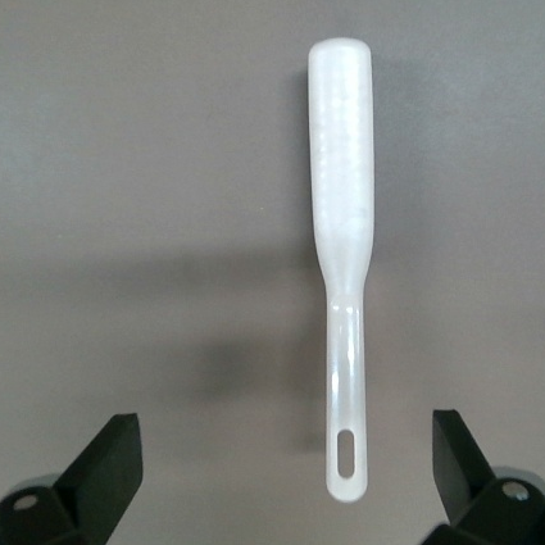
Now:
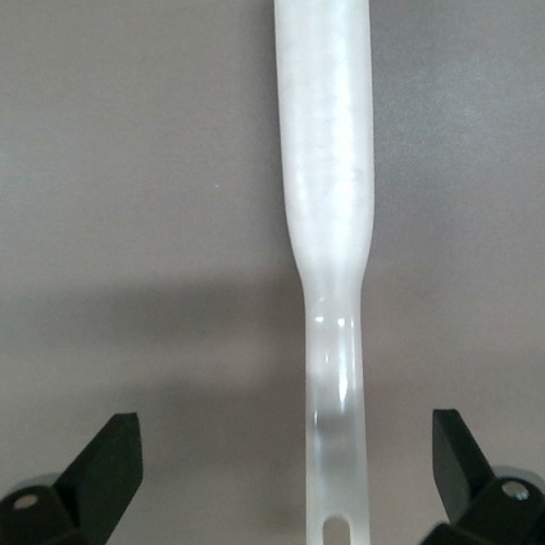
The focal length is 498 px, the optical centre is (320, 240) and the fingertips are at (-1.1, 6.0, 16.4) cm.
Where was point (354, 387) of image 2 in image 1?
[358, 351]
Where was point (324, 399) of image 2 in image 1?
[339, 359]
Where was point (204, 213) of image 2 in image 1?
[249, 222]
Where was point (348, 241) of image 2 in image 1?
[355, 257]
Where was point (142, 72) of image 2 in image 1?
[205, 123]
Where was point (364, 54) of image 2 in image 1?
[369, 130]
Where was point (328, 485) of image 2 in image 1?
[340, 410]
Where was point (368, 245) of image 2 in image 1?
[369, 258]
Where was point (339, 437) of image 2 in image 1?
[348, 383]
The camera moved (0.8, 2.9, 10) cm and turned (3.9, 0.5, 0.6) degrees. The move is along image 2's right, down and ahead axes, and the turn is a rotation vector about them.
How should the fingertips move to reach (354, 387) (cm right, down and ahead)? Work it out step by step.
Same point in image 1: (358, 351)
Lens distortion: small
With the camera's turn undone = (358, 351) rotated by (-3.9, -0.5, -0.6) degrees = (356, 387)
Disparity in x = 356 − 354 = 2 px, too small to triangulate
Estimated depth ≈ 20.1 cm
Right of the camera = (x − centre x) × depth / focal length = (354 − 320) × 20.1 / 498 = 1.4 cm
Down from the camera = (y − centre y) × depth / focal length = (387 − 240) × 20.1 / 498 = 5.9 cm
From the fingertips = (right, down, depth) − fingertips = (1.4, 5.9, 20.1) − (-1.1, 6.0, 16.4) = (2.5, -0.1, 3.7) cm
Between the fingers? no
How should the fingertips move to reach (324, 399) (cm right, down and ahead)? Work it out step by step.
Same point in image 1: (339, 359)
Lens distortion: small
With the camera's turn undone = (339, 359) rotated by (-3.9, -0.5, -0.6) degrees = (336, 395)
Disparity in x = 336 − 324 = 12 px
Pixels from centre = 336 − 320 = 16 px
Depth = (focal length × move right − pixels from centre × move ahead) / disparity = (498 × 0.8 − 16 × 10) / 12 = (398.4 − 160) / 12 = 238.4 / 12 = 19.9 cm
Right of the camera = (x − centre x) × depth / focal length = (324 − 320) × 19.9 / 498 = 0.2 cm
Down from the camera = (y − centre y) × depth / focal length = (399 − 240) × 19.9 / 498 = 6.4 cm
From the fingertips = (right, down, depth) − fingertips = (0.2, 6.4, 19.9) − (-1.1, 6.0, 16.4) = (1.3, 0.4, 3.5) cm
Between the fingers? no
